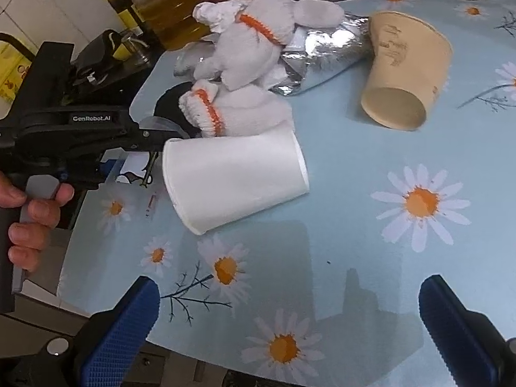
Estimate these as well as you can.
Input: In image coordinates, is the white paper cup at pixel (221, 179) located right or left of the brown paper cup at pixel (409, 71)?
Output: Left
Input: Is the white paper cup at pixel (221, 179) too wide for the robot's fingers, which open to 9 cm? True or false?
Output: False
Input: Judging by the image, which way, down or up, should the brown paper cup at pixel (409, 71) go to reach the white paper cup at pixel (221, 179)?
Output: Down
